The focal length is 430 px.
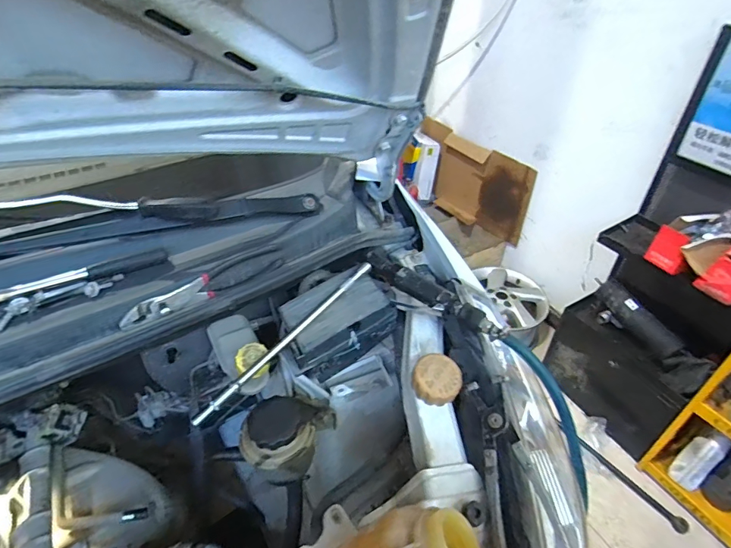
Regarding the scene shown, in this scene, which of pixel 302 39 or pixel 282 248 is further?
pixel 282 248

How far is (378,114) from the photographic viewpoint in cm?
53.9

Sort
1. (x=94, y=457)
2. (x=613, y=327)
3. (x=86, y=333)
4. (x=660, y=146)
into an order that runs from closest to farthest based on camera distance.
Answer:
(x=86, y=333), (x=94, y=457), (x=660, y=146), (x=613, y=327)

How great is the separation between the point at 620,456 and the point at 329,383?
1.545 metres

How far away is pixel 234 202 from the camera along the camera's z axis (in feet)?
1.859

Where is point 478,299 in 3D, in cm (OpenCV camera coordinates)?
(16.7, 3.6, 62.2)

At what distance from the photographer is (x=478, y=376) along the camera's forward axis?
547mm

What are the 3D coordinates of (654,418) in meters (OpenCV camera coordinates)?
(1.108, 0.551, 1.588)

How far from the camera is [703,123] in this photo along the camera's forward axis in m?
1.245

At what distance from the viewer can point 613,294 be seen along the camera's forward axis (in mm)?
1641

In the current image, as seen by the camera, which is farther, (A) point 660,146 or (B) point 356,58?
(A) point 660,146

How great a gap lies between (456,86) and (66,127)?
2.080m

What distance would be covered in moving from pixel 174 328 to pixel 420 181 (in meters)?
2.091

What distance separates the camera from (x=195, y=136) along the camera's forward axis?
48.3 cm

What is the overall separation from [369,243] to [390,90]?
0.809 ft

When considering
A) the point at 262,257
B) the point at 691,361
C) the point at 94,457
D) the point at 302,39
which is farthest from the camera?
the point at 691,361

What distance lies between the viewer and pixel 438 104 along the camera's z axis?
234.6 centimetres

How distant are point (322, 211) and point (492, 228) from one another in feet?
5.839

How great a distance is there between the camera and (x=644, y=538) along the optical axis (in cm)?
148.6

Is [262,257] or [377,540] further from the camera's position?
[262,257]

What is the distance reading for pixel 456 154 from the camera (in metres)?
2.268

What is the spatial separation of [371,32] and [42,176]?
0.520m

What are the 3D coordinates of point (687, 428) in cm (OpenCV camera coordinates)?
(122.0, 58.4, 156.0)
